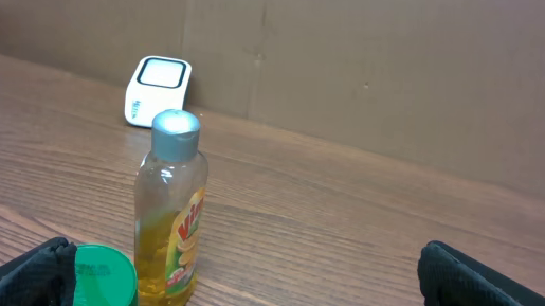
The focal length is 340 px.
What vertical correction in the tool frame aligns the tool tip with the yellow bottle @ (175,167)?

4.3cm down

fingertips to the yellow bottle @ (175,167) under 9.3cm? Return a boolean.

False

